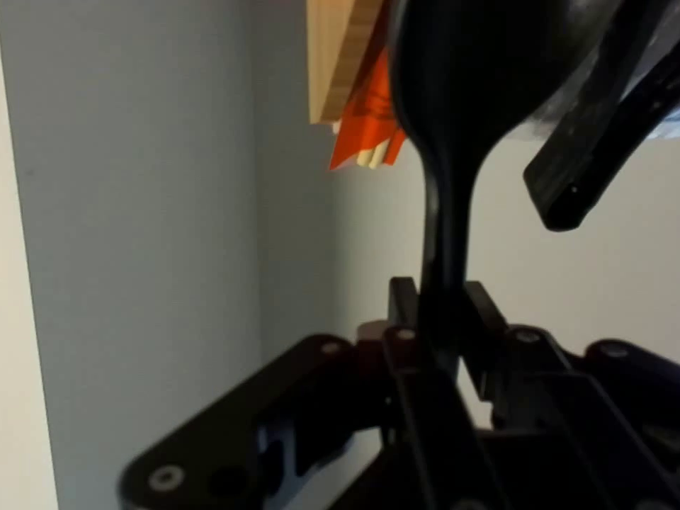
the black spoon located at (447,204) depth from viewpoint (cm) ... 14.1
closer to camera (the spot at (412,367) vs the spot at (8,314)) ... spot at (412,367)
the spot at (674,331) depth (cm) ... 73.3
